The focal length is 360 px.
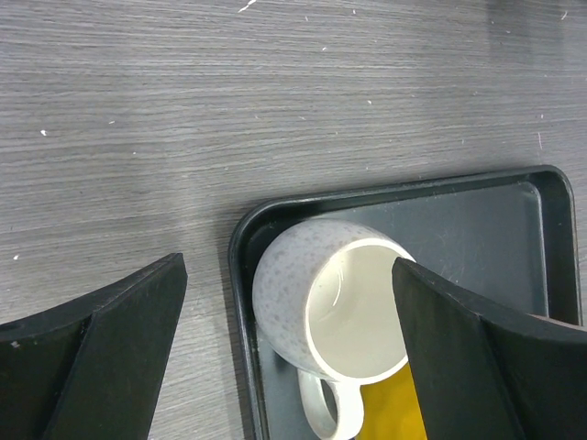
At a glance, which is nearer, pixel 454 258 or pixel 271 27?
pixel 271 27

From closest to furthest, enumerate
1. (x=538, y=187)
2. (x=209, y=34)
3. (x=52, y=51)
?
(x=52, y=51) → (x=209, y=34) → (x=538, y=187)

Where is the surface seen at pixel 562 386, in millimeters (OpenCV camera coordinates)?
(43, 26, 57)

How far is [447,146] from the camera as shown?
12.49 inches

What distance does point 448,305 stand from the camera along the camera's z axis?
0.313 ft

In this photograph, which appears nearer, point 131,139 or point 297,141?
point 131,139

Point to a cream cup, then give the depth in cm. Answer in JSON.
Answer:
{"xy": [303, 303], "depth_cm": 17.5}

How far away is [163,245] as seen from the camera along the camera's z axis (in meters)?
0.231

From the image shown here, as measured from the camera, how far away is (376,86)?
28.8 cm

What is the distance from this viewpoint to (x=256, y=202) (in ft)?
0.831

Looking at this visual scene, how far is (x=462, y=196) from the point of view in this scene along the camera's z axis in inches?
12.77

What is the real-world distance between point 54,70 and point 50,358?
7.97 inches

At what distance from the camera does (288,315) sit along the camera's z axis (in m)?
0.182

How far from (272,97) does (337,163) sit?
0.224ft

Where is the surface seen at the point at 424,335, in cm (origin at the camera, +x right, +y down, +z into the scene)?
(4.1, 3.6, 11.3)

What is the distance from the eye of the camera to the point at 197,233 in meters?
0.238

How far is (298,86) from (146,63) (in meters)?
0.104

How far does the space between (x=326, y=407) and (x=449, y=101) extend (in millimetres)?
270
